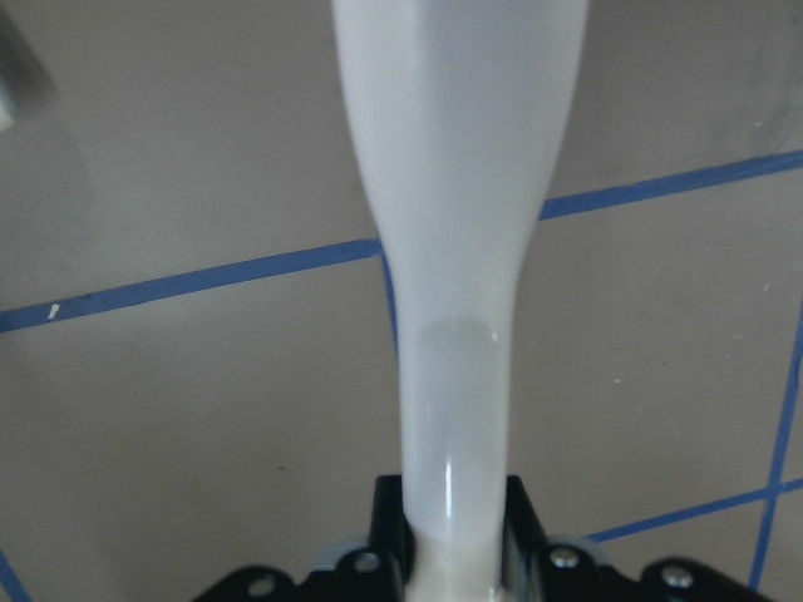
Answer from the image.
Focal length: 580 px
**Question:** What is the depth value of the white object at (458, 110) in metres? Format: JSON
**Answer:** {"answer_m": 0.103}

